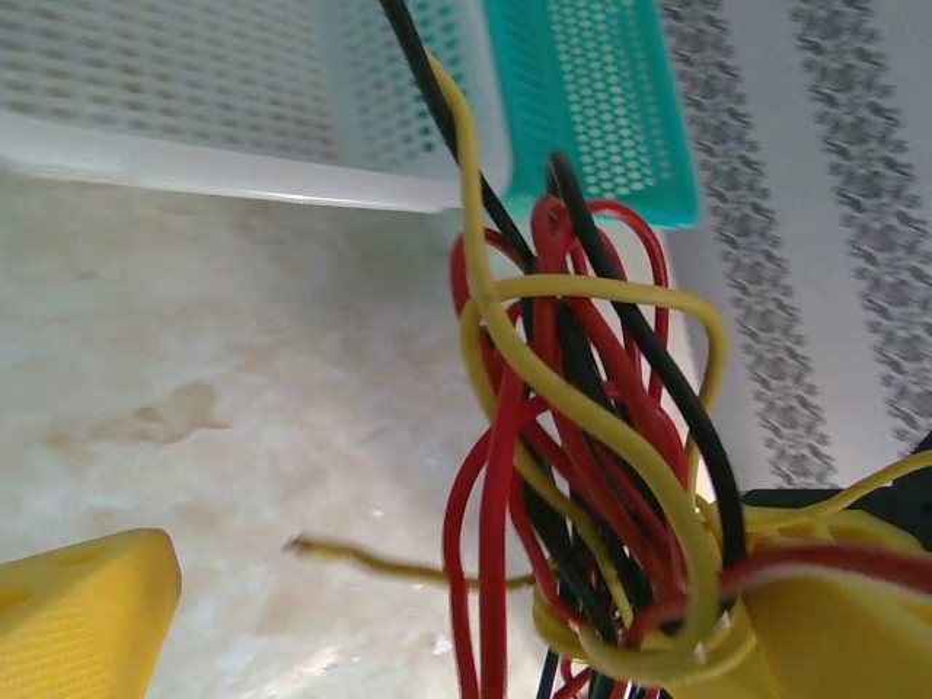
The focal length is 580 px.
Input: how should the end effector move to reach the white basket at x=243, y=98, relative to itself
No need to be exact.
Output: 12 cm to the left / 6 cm up / 29 cm forward.
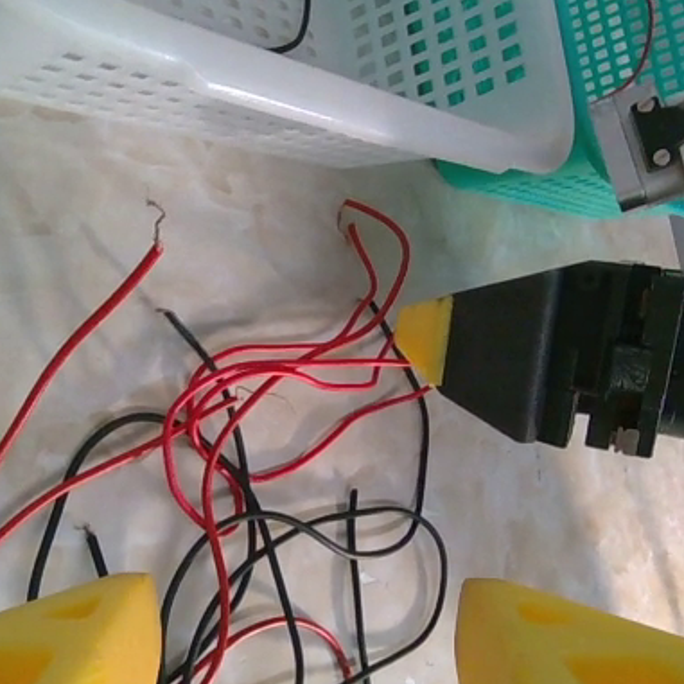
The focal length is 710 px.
Input: how should the end effector move to reach the white basket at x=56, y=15, relative to itself
No need to be exact.
Output: 5 cm to the left / 7 cm up / 9 cm forward.
